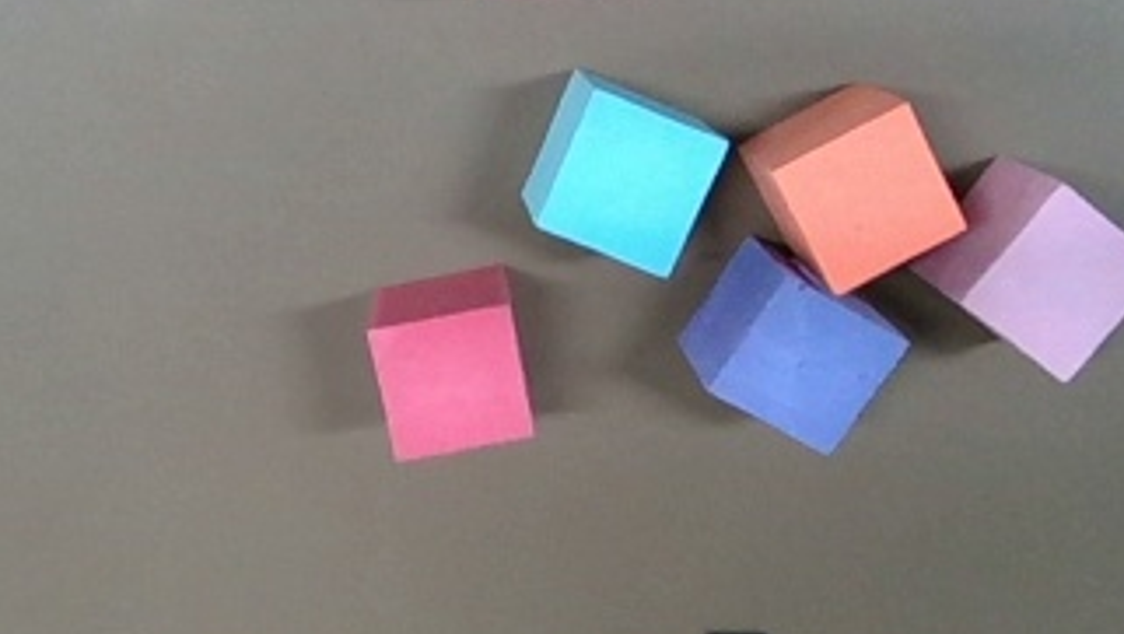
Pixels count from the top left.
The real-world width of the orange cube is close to 7 cm.
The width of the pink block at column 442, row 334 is 6 cm.
